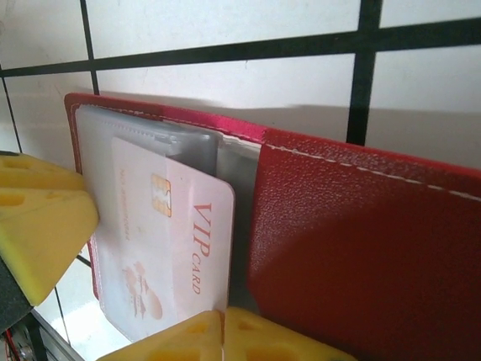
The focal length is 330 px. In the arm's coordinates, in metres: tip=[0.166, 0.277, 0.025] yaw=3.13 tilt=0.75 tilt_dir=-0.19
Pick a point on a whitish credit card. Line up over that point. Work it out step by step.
Whitish credit card: pixel (169, 240)
Going straight down, the gripper lands at: (254, 303)
Error right in the picture ≈ -0.020 m
Error up in the picture ≈ 0.022 m
Picture right, in the arm's axes = (cos(yaw), sin(yaw)) = (cos(3.13), sin(3.13)) = (-1.000, 0.012)
Picture up, in the arm's axes = (-sin(yaw), cos(yaw)) = (-0.012, -1.000)
Move = error right * picture right + error up * picture up = -0.020 * (-1.000, 0.012) + 0.022 * (-0.012, -1.000) = (0.020, -0.022) m
New position = tip + move = (0.166, 0.277) + (0.020, -0.022) = (0.186, 0.255) m
Length of the move = sqrt(0.020^2 + (-0.022)^2) = 0.030 m
Lined up before the move (within 0.02 m)? 0.030 >= 0.02, so no
